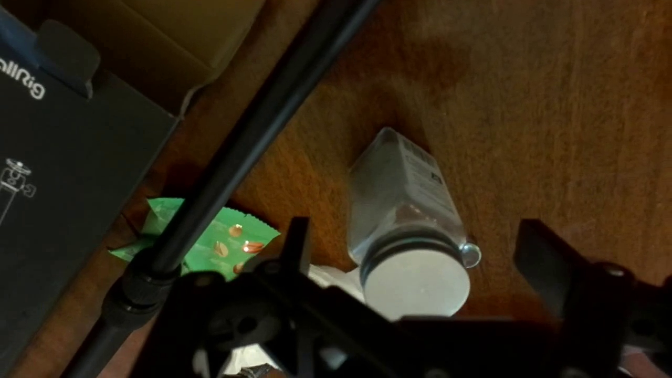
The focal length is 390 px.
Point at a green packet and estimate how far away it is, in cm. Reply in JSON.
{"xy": [226, 235], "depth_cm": 26.0}
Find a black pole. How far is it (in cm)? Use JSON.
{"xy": [262, 130], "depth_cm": 17.5}
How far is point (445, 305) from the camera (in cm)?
16.1
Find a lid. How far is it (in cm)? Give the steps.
Position in the image: (417, 283)
Endpoints: (363, 287), (469, 279)
Size in pixels = sqrt((469 - 363)**2 + (287 - 279)**2) = 106 px
Actual size ~ 4.3 cm
Depth = focal length * actual size / size in pixels = 390 * 4.3 / 106 = 15.8 cm
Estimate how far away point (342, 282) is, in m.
0.279
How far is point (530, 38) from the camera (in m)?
0.201
